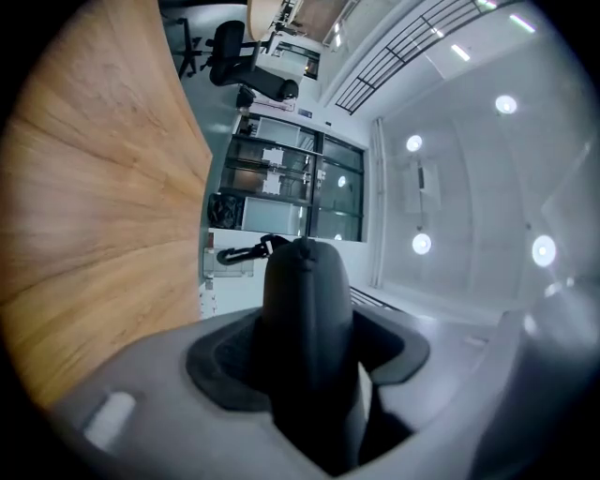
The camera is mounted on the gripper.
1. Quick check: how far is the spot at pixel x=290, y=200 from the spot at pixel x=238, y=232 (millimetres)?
Around 1502 mm.
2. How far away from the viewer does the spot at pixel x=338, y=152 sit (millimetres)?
Around 3965 mm.
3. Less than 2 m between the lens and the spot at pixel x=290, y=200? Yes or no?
No.
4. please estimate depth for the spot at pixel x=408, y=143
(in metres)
Around 2.995 m.
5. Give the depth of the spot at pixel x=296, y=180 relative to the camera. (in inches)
Around 141.3 in.
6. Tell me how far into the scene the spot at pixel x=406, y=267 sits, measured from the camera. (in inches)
Around 130.2 in.
